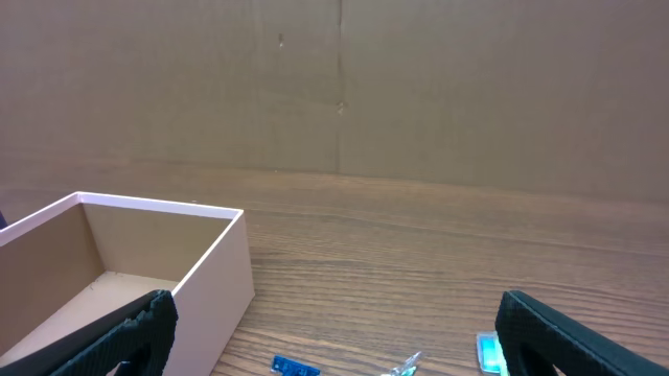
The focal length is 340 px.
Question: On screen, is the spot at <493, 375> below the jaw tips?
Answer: yes

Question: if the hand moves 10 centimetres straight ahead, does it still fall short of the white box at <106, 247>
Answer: yes

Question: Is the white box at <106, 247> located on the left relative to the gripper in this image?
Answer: yes

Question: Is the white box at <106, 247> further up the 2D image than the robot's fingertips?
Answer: yes

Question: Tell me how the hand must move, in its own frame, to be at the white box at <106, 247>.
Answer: left by 25.3 centimetres; down by 14.6 centimetres; forward by 23.9 centimetres

